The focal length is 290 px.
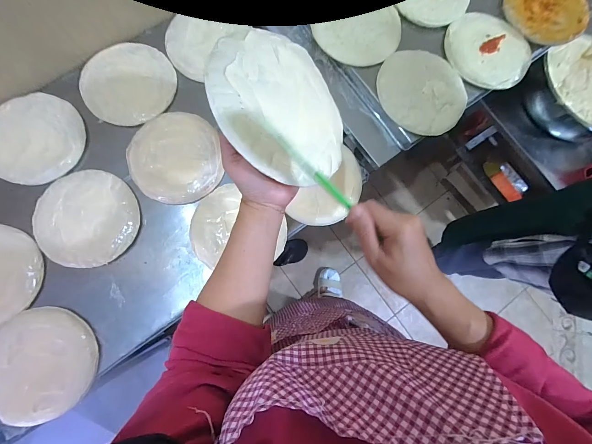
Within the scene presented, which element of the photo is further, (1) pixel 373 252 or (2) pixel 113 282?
(2) pixel 113 282

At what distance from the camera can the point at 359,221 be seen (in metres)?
0.298

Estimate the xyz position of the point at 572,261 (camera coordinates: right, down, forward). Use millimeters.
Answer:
(545, 77, 566)

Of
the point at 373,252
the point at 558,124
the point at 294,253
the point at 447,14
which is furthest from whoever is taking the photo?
the point at 294,253

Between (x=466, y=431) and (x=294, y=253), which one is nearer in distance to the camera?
(x=466, y=431)

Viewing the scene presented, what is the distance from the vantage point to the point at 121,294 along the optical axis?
590mm

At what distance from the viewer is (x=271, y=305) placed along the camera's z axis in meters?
1.279

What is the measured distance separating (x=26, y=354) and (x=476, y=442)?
28.70 inches

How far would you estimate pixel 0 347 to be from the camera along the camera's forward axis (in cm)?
54.0

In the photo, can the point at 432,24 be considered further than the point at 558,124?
No

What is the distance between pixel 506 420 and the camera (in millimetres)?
174

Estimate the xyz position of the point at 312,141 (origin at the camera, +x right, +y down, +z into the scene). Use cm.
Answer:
(2.1, -9.8, 35.0)

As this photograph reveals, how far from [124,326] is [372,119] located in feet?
2.264

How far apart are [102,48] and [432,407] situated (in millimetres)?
893

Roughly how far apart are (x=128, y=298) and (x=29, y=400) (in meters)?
0.229

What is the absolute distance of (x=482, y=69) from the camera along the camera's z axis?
25.69 inches

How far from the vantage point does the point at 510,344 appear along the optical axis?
268mm

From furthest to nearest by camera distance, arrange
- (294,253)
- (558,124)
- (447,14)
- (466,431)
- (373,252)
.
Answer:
(294,253), (558,124), (447,14), (373,252), (466,431)

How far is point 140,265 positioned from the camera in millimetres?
601

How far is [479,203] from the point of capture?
1300mm

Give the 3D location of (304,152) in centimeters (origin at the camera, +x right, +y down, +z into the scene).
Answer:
(1.0, -8.1, 33.6)

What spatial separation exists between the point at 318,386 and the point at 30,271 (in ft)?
2.162

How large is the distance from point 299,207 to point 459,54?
0.509 meters
